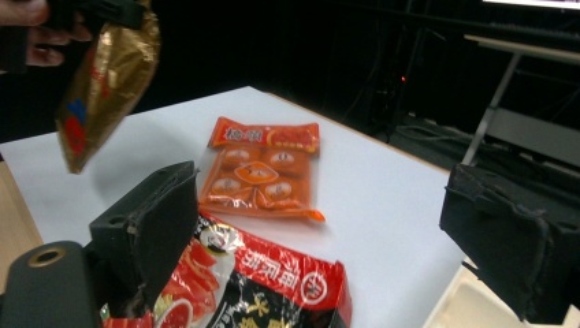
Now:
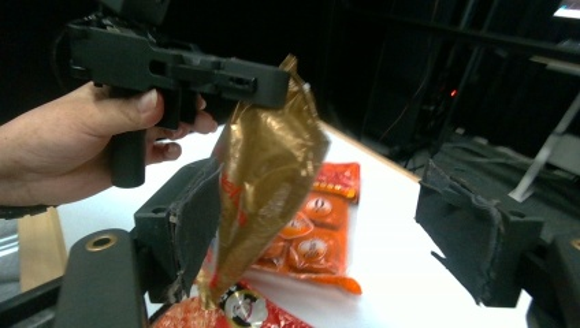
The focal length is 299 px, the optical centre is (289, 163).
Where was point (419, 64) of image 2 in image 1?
[369, 50]
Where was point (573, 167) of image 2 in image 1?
[508, 138]
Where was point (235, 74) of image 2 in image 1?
moved
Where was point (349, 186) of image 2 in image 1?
[310, 143]
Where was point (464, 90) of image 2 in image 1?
[411, 73]
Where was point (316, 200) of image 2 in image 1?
[279, 154]
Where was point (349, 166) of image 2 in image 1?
[309, 126]
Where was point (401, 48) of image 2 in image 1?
[352, 34]
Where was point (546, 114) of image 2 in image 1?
[483, 93]
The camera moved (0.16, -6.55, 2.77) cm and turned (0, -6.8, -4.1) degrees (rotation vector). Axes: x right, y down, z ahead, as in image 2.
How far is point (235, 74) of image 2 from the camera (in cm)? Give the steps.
Match in image 1: it moved, so can't triangulate
Depth by eye ≈ 17.9 cm
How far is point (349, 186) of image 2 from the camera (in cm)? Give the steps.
Match in image 1: (310, 143)
Lens distortion: small
Without the rotation = (310, 143) rotated by (0, 6.8, 4.1) degrees = (348, 146)
Parallax in y = 146 − 186 = -40 px
Pixels from centre = 146 − 163 = -17 px
Depth = (focal length × move down − pixels from centre × move ahead) / parallax = (299 × (-6.55) − (-17) × 2.77) / (-40) = (-1958.45 − (-47.09)) / (-40) = -1911.36 / (-40) = 47.8 cm
